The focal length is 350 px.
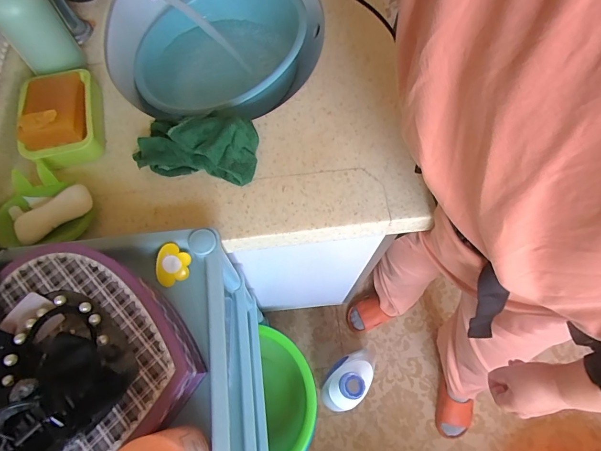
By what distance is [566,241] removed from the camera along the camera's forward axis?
252 millimetres

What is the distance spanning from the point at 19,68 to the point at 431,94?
539 millimetres

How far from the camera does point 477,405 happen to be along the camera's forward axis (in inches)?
41.88

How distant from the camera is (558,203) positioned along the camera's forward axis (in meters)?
0.24

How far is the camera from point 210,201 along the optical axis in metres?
0.44

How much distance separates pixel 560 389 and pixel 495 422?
0.84 metres

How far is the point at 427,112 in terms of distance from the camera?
0.29 metres

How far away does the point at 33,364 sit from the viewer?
280 millimetres

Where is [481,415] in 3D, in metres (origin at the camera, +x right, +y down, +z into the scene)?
(0.544, 0.570, 1.057)

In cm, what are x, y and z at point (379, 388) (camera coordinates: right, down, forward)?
(24.6, 50.7, 109.7)

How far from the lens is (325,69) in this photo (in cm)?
52.3

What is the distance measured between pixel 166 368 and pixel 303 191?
0.25 meters

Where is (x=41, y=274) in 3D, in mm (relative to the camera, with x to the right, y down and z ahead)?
(-227, 43, 309)

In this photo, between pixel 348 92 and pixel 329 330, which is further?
pixel 329 330

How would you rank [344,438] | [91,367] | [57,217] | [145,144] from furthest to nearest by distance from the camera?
1. [344,438]
2. [145,144]
3. [57,217]
4. [91,367]

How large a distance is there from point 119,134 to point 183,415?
0.36m

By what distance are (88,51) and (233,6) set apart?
291 mm

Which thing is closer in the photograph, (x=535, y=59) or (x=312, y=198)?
(x=535, y=59)

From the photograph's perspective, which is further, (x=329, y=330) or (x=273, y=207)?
(x=329, y=330)

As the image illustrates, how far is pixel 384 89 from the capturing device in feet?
1.68

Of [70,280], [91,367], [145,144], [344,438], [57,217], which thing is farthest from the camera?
[344,438]

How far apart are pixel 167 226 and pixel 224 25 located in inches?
19.35

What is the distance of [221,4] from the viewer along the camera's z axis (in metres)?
0.69
